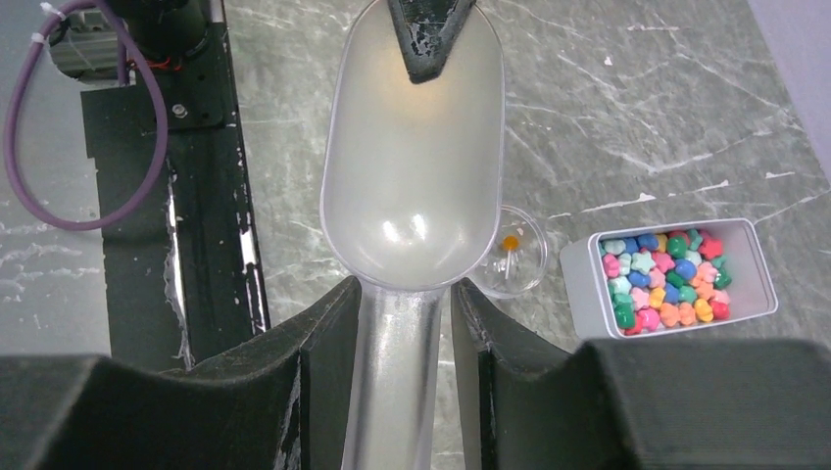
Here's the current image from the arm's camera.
1. Gripper aimed at the translucent scoop at (x=411, y=193), within 4.7 centimetres?
Yes.
2. How far past the fingertips, in the pointing direction, is the translucent scoop at (x=411, y=193)? Roughly is fine. Tell me briefly.
Estimated 2 centimetres.
